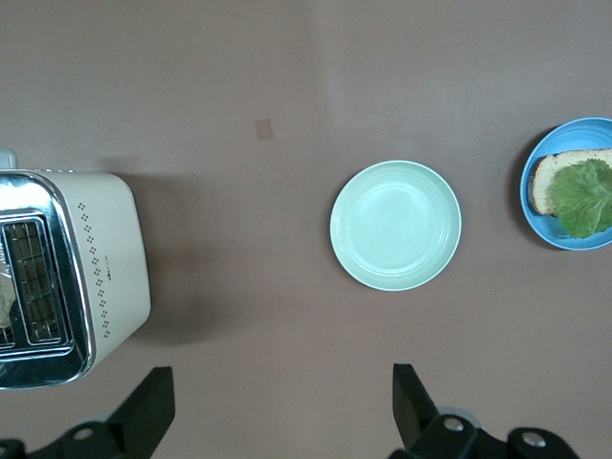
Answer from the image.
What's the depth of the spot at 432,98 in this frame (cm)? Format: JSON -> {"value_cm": 55.5}
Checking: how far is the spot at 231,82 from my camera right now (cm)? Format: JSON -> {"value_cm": 54.9}
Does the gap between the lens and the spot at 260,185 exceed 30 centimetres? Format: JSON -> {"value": true}
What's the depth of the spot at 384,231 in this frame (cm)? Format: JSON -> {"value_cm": 57.7}
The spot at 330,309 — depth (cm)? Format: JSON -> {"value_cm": 60.4}
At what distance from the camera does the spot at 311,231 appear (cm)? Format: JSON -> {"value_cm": 58.4}
